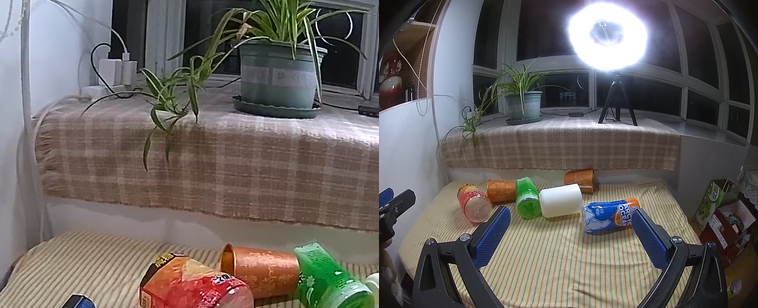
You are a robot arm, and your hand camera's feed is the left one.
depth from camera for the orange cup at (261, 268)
368 mm
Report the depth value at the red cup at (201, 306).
283 mm
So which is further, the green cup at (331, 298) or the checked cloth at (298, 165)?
the checked cloth
